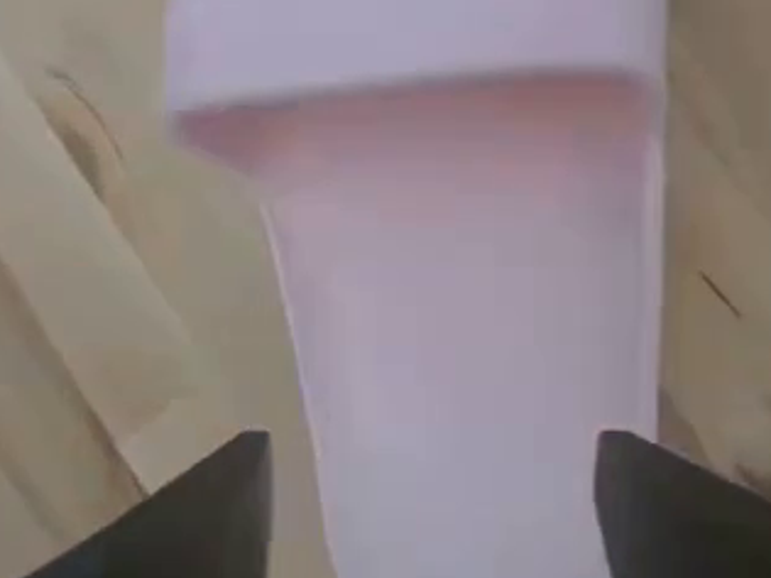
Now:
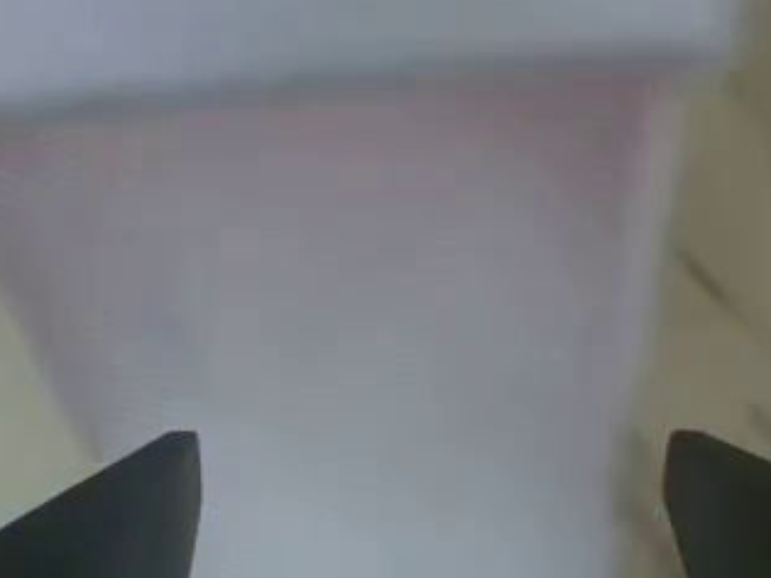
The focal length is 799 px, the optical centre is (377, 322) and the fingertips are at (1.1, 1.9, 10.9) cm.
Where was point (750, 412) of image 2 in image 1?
[767, 400]
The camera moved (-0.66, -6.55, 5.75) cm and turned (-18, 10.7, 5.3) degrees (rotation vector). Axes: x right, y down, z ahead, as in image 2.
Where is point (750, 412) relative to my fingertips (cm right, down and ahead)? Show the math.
Same point in image 1: (767, 400)
Lens distortion: small
Without the rotation = (767, 400) rotated by (18, -10.7, -5.3) degrees = (596, 120)
Shift in y = 120 - 412 = -292 px
Pixels from centre = 120 - 322 = -202 px
Depth = (focal length · move down - pixels from centre · move ahead) / shift = (799 · (-6.55) - (-202) · 5.75) / (-292) = (-5233.45 - (-1161.5)) / (-292) = -4071.95 / (-292) = 13.9 cm
Right of the camera = (x - centre x) · depth / focal length = (750 - 377) · 13.9 / 799 = 6.5 cm
Down from the camera = (y - centre y) · depth / focal length = (412 - 322) · 13.9 / 799 = 1.6 cm
From the fingertips = (right, down, depth) - fingertips = (6.5, 1.6, 13.9) - (1.1, 1.9, 10.9) = (5.4, -0.3, 3.0) cm
Is that point where the fingertips would close? no
